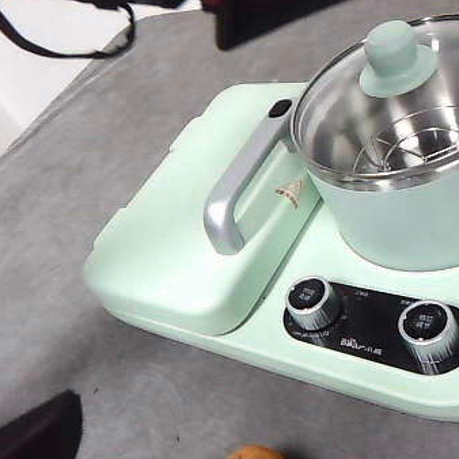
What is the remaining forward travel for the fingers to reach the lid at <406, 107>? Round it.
28 centimetres

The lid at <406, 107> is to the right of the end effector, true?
yes

